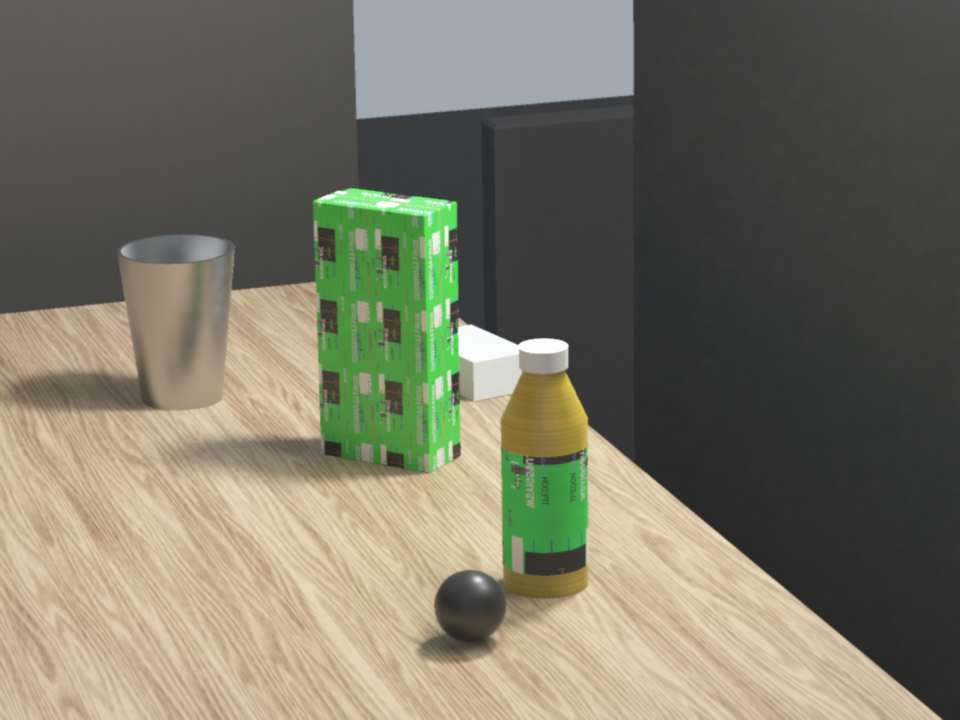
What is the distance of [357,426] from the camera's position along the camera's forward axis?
224.1 centimetres

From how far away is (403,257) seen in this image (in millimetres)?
2185

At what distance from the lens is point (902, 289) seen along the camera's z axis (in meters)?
2.286

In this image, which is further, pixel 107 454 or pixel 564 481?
pixel 107 454

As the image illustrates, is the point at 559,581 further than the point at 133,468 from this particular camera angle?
No

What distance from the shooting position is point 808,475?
2483 millimetres

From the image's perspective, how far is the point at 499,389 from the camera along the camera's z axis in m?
2.384

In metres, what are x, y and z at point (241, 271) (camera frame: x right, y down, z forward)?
(-0.211, -0.078, 2.864)

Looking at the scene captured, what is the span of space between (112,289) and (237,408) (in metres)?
0.493

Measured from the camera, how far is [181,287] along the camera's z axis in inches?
91.70

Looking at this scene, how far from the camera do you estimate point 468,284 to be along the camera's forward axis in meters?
5.778

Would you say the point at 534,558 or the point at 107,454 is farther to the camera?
the point at 107,454

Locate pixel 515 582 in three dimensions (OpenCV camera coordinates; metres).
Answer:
(0.022, 0.137, 1.994)

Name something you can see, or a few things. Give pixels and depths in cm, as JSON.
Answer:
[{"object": "cup", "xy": [178, 316], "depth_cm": 233.8}, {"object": "box", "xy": [388, 328], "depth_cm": 220.7}]

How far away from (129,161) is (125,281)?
1.547 feet

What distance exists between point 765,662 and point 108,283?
1.090 metres

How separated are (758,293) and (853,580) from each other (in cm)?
25.4

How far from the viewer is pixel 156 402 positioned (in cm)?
236.9
